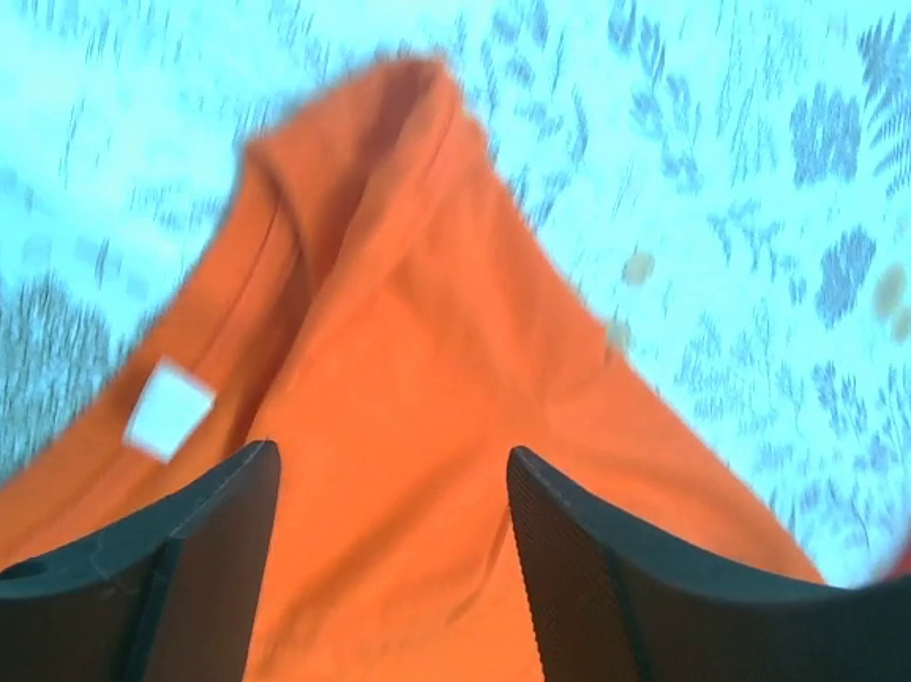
1. Width of the small white label seen at 176,401 please. A rough figure will do.
I'd estimate 2 centimeters.
2. How long is the small white label seen at 176,401 please? A rough figure will do.
Roughly 3 centimeters at its longest.
3. The small white label seen at 176,401 to the orange cloth seen at 376,316, how far? A rough figure will do.
Around 7 centimeters, point to point.
4. Quick one: depth of the orange cloth seen at 376,316? A rough figure will do.
Approximately 22 centimeters.
